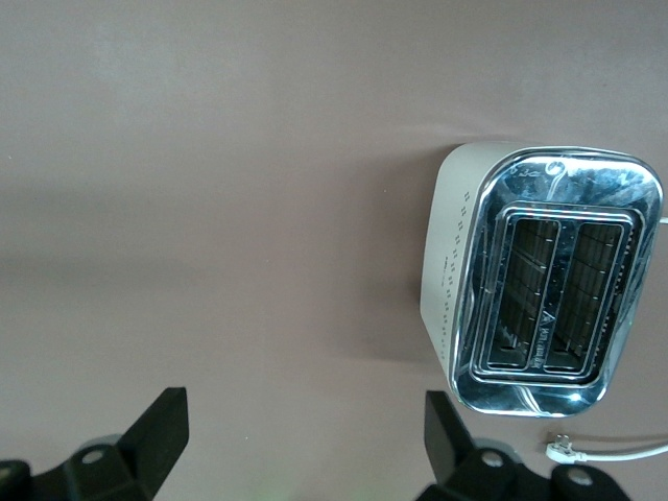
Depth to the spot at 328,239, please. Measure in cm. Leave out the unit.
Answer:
51.6
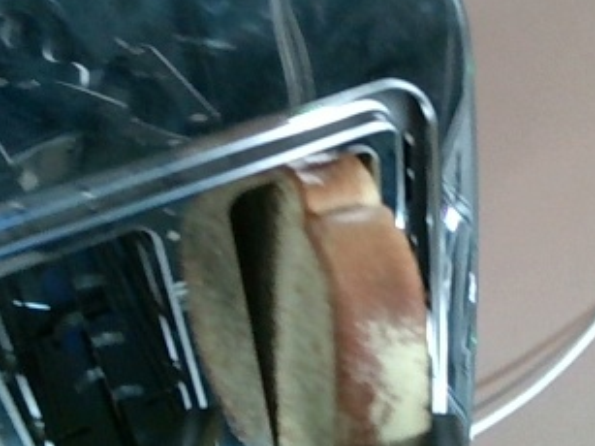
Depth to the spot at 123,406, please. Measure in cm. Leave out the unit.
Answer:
19.2
